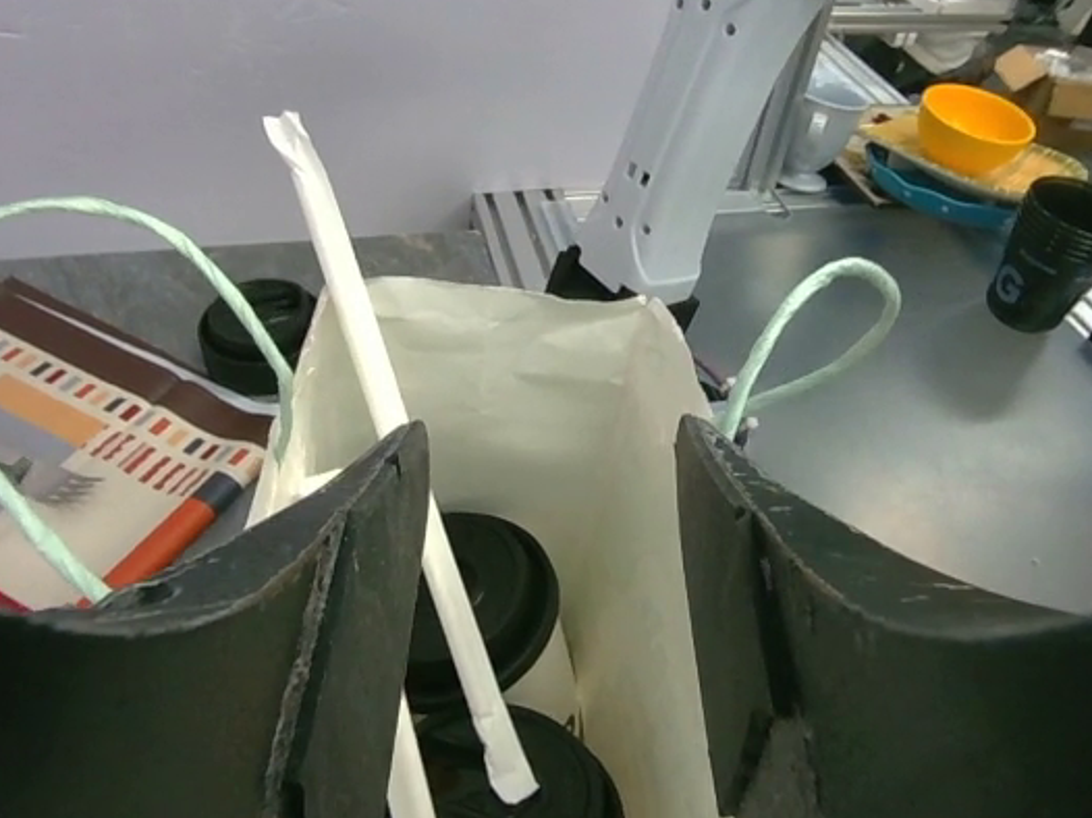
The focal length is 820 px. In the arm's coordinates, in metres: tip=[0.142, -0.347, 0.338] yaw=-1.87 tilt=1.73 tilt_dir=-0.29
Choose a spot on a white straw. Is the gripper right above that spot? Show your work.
White straw: pixel (511, 775)
Going straight down, the gripper lands at: (532, 789)
Error right in the image: about -0.007 m
Error up in the image: about 0.003 m
Image right, in the arm's axes = (cos(yaw), sin(yaw)) = (cos(-1.87), sin(-1.87)) = (-0.295, -0.956)
Image up, in the arm's axes = (-sin(yaw), cos(yaw)) = (0.956, -0.295)
Move = error right * image right + error up * image up = -0.007 * (-0.295, -0.956) + 0.003 * (0.956, -0.295) = (0.005, 0.006) m
Target = tip + move = (0.142, -0.347) + (0.005, 0.006) = (0.147, -0.341) m
Length of the move = sqrt(0.005^2 + 0.006^2) = 0.008 m
Lined up (within 0.02 m)? 0.008 < 0.02, so yes
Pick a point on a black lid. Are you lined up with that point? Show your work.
Black lid: pixel (505, 567)
Going straight down, the gripper lands at: (532, 789)
Error right in the image: about -0.012 m
Error up in the image: about 0.084 m
Image right, in the arm's axes = (cos(yaw), sin(yaw)) = (cos(-1.87), sin(-1.87)) = (-0.295, -0.956)
Image up, in the arm's axes = (-sin(yaw), cos(yaw)) = (0.956, -0.295)
Move = error right * image right + error up * image up = -0.012 * (-0.295, -0.956) + 0.084 * (0.956, -0.295) = (0.084, -0.013) m
Target = tip + move = (0.142, -0.347) + (0.084, -0.013) = (0.226, -0.360) m
Length of the move = sqrt(0.084^2 + (-0.013)^2) = 0.085 m
Lined up (within 0.02 m)? 0.085 >= 0.02, so no
